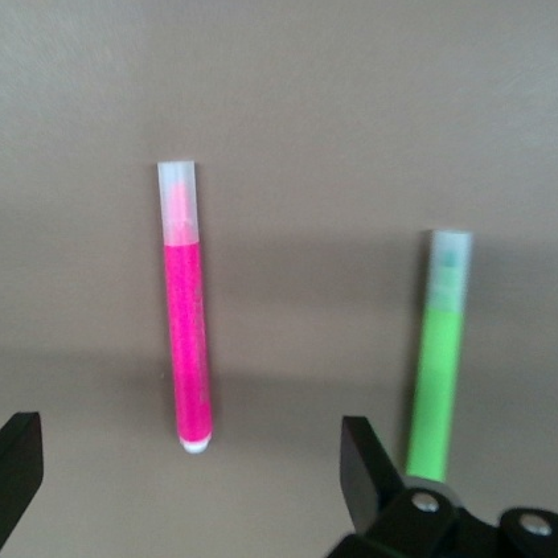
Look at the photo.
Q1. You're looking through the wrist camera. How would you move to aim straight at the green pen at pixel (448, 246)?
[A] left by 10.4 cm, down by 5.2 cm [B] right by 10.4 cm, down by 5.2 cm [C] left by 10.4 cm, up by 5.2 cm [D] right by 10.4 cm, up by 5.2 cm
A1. D

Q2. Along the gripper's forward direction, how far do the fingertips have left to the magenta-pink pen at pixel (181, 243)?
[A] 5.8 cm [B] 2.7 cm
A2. A

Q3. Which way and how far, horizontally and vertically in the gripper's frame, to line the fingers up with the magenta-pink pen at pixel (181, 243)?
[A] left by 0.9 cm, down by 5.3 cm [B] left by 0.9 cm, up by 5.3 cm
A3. B

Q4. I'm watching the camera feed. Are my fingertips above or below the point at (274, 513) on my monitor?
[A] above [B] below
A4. A

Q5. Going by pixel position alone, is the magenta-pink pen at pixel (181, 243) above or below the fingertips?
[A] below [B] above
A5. B

